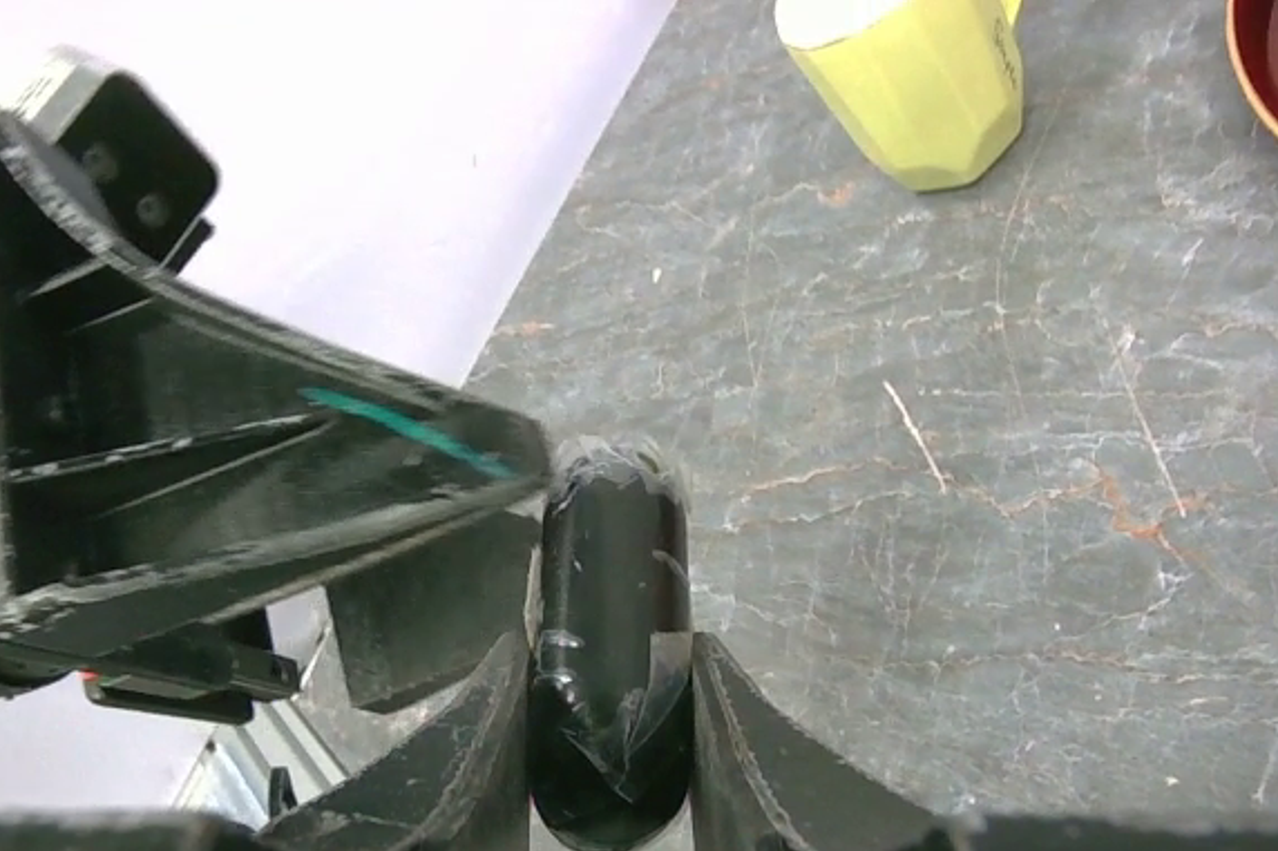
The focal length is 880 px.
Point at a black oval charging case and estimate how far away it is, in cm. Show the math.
Pixel: (611, 599)
Edge pixels: (535, 648), (689, 648)
Apparent size = 689 - 535 = 154 px
Real size ~ 2.2 cm
Distance from the camera = focal length * real size / apparent size = 880 * 2.2 / 154 = 12.6 cm
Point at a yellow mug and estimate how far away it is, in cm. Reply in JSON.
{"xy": [910, 70], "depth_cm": 35.6}
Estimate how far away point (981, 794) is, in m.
0.311
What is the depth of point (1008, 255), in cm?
39.2
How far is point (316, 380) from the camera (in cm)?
14.3
